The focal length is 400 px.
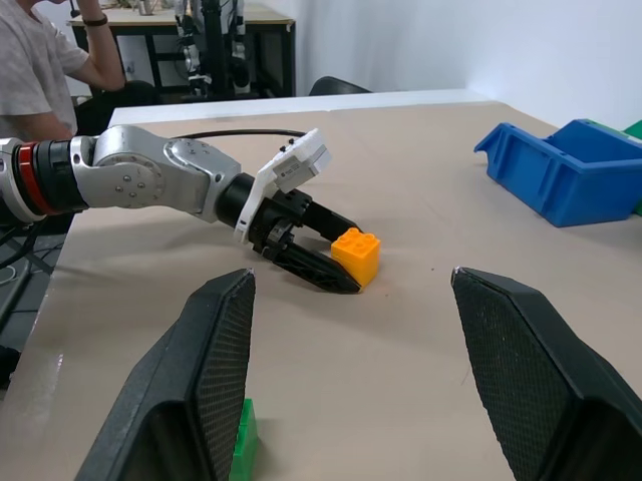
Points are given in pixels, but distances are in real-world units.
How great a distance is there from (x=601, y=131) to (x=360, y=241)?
381 millimetres

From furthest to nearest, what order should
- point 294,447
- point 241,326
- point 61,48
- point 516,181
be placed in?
point 61,48, point 516,181, point 294,447, point 241,326

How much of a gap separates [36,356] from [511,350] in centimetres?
32.9

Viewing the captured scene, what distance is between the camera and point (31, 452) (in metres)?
0.233

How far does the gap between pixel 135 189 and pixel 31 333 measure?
0.136m

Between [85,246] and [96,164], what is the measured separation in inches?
4.05

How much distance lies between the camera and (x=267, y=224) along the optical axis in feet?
1.145

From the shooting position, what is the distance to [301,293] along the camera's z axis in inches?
13.43

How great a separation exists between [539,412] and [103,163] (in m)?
0.332

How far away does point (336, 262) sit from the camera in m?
0.352

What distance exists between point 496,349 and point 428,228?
1.212 ft

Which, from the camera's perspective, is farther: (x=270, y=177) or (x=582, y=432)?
(x=270, y=177)

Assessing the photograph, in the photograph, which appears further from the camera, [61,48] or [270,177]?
[61,48]

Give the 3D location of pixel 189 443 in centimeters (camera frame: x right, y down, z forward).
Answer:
(-2.0, 3.3, 6.3)

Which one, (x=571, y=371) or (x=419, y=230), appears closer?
(x=571, y=371)

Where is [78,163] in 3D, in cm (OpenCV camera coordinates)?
(-18.8, -6.1, 31.3)

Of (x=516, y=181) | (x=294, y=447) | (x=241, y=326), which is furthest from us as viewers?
(x=516, y=181)

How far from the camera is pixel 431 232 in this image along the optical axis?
0.429 metres

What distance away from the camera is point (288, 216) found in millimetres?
354

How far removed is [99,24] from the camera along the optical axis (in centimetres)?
100.0

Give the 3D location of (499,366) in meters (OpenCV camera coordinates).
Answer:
(0.037, 0.026, 0.079)

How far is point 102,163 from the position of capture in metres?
0.311

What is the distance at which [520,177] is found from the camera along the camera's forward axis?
505 millimetres
